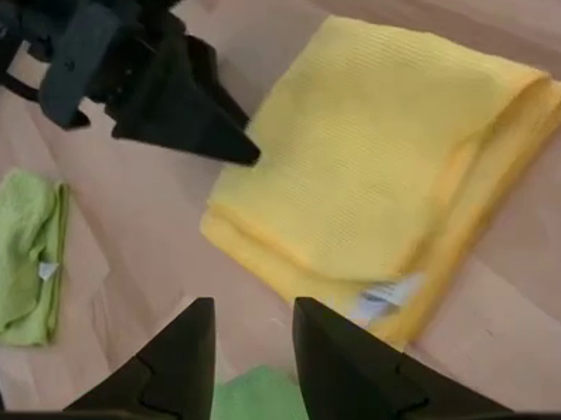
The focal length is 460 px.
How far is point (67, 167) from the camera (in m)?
0.467
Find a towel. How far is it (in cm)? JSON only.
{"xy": [17, 310], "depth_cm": 42.9}
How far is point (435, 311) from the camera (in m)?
0.218
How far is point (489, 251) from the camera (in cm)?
20.9
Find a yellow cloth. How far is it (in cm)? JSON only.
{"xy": [405, 122], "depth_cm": 22.8}
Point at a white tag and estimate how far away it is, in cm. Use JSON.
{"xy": [46, 267], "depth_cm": 42.7}
